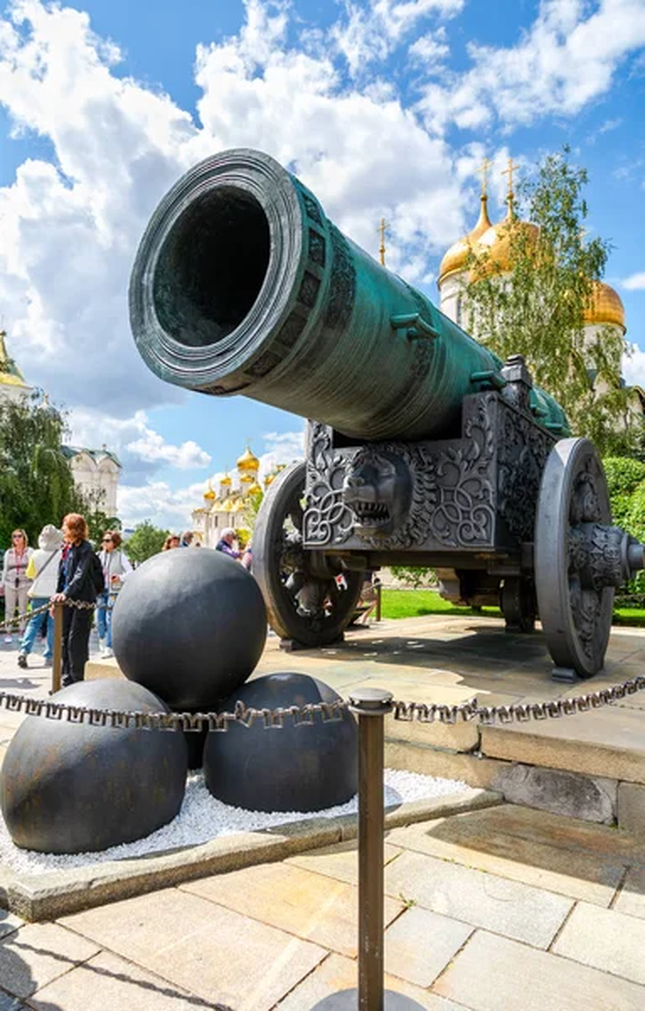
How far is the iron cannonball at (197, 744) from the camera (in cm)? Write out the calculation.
Edge pixels: (195, 727), (195, 771)
Physical size ≈ 19.8 cm
Size in pixels = 771 - 727 = 44 px
Focal length ≈ 700 px
Depth = focal length * physical size / size in pixels = 700 * 19.8 / 44 = 315.0 cm
